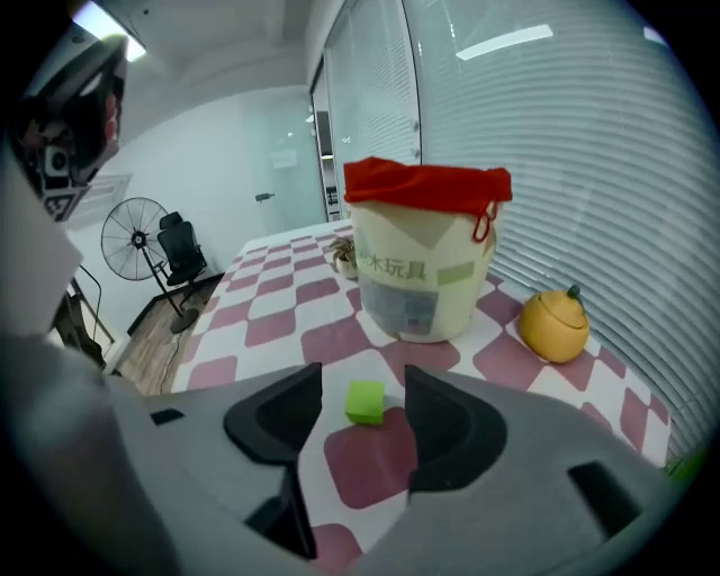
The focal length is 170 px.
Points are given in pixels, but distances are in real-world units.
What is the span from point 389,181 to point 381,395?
0.172 meters

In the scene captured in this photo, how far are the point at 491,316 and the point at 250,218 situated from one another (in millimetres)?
2614

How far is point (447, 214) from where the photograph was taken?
0.377ft

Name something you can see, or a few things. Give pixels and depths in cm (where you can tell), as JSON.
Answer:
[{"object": "round orange toy", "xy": [554, 324]}, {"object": "small bright green block", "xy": [365, 402], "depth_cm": 12.3}, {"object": "fan", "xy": [135, 240]}, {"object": "bucket", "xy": [421, 266], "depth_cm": 14.5}]

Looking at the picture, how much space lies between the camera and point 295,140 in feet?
5.652

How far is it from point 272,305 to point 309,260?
0.624 ft

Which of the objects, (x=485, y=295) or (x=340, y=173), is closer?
(x=485, y=295)

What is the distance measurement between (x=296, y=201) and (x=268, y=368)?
241.4 cm

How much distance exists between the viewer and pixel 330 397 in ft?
0.505

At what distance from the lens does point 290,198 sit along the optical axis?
6.752 ft

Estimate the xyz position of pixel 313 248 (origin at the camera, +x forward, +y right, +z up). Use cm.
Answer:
(53.3, -15.6, 11.5)

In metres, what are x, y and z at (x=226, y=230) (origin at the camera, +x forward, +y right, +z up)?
(1.926, -1.869, 0.742)

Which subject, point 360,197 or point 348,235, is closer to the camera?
point 360,197

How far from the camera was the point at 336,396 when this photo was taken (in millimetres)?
155

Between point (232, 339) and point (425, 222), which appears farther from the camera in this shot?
point (232, 339)

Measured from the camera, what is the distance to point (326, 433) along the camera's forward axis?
123 millimetres

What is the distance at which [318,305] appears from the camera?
285mm

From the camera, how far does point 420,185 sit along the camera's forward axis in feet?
0.345
